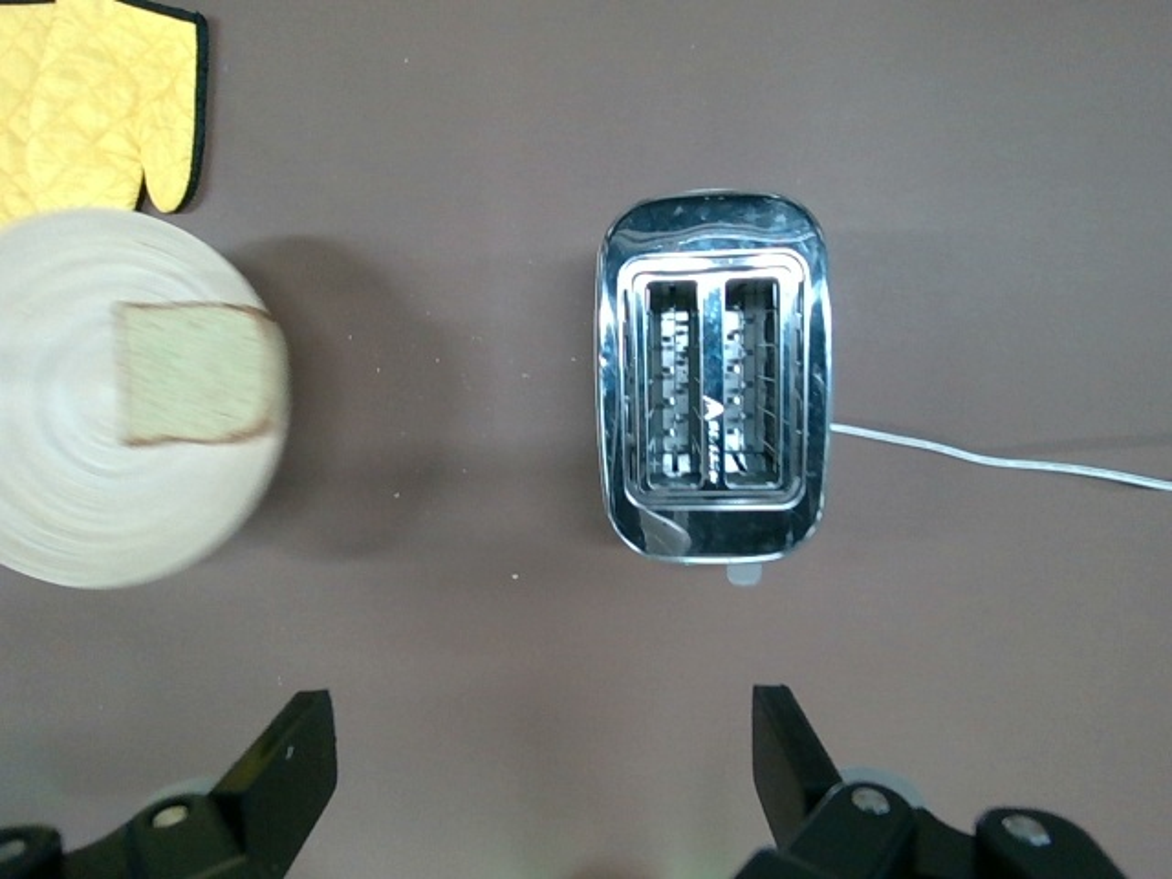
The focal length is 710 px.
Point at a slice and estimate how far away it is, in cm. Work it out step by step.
Location: (202, 365)
Edge pixels: (199, 302), (202, 441)
Apparent size = sqrt((202 - 199)^2 + (441 - 302)^2) = 139 px
Actual size ≈ 11.1 cm
Depth = focal length * actual size / apparent size = 710 * 11.1 / 139 = 56.7 cm
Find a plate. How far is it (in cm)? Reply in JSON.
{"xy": [99, 513], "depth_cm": 57.0}
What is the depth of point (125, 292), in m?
0.559
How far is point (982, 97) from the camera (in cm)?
59.2
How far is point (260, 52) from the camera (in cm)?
66.0
